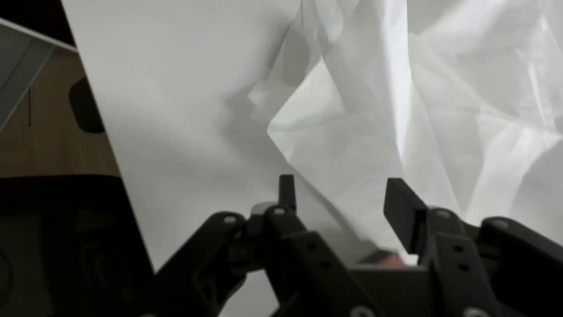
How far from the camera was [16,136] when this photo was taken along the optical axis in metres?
1.282

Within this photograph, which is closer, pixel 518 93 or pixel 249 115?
pixel 518 93

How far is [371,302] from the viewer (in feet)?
0.238

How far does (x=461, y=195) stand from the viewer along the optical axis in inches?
10.10

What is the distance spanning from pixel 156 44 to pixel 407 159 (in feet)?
0.946

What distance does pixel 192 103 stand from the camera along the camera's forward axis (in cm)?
35.1

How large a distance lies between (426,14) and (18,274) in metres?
0.569

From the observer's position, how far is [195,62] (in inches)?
13.74

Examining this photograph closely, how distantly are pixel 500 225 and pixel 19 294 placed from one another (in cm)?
53.5

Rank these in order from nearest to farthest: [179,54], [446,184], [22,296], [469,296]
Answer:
[469,296], [446,184], [179,54], [22,296]

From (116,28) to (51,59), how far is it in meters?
1.158

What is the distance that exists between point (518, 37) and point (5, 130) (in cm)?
165.6

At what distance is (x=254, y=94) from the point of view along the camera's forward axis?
1.111 ft

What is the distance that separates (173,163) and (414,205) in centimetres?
28.4

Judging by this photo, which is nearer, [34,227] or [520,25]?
[520,25]

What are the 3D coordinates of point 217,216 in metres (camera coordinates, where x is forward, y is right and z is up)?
(0.118, -0.024, -0.021)

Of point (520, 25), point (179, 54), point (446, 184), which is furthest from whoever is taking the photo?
point (179, 54)

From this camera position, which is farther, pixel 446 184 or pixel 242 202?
pixel 242 202

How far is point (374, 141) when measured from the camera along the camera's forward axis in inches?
10.16

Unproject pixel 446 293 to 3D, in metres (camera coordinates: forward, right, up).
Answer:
(0.077, 0.039, -0.031)

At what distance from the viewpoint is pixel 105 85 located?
1.208ft

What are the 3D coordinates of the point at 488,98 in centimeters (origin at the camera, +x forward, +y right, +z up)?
(27.9, 17.7, 5.3)

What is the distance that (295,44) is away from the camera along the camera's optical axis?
32.4 centimetres
